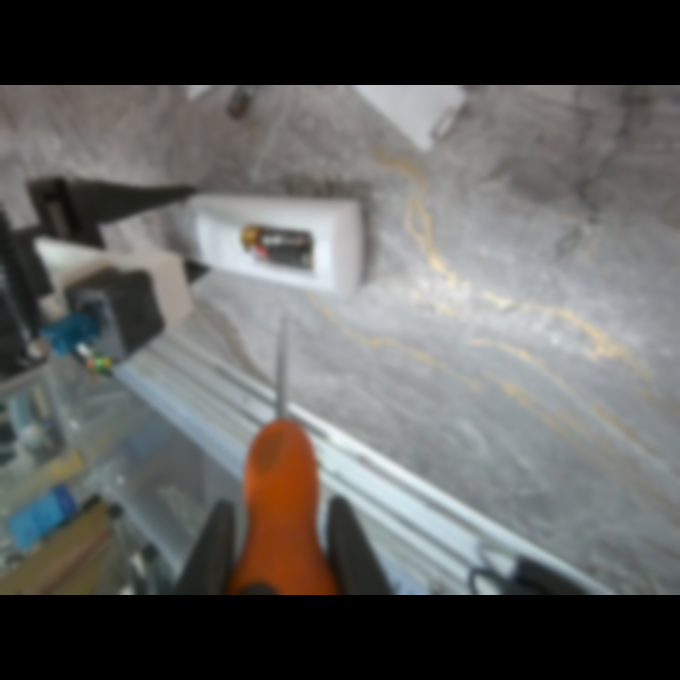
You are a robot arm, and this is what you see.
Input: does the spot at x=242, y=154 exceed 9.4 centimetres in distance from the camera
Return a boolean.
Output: true
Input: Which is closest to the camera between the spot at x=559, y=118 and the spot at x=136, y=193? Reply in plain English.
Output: The spot at x=559, y=118 is closer.
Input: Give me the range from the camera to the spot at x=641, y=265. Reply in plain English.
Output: The camera is 15.3 centimetres from the spot at x=641, y=265.
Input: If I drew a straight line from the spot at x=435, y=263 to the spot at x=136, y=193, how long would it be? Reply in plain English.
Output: That's roughly 17.6 centimetres.
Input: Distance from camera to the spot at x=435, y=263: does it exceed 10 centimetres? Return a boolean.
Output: true
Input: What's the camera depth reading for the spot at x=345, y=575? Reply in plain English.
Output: Somewhere near 6.8 centimetres.
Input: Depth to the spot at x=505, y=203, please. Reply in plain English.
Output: The spot at x=505, y=203 sits about 16.4 centimetres away.
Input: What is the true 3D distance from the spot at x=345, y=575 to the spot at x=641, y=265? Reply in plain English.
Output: roughly 15.2 centimetres
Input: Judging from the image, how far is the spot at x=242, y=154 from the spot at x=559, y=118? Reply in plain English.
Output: roughly 16.3 centimetres
